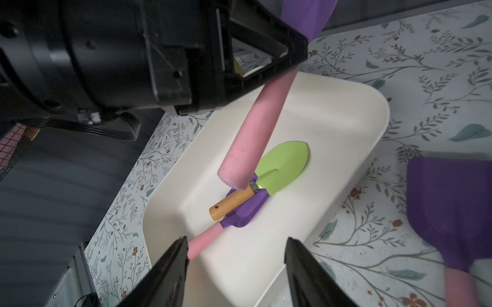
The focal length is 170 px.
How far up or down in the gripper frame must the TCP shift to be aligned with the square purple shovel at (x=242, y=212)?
It's 5 in down.
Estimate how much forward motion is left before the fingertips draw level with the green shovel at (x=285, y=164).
That'd be 7 in.
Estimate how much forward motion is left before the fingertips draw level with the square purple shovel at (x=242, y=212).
That'd be 6 in.
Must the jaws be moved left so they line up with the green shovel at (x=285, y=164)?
No.
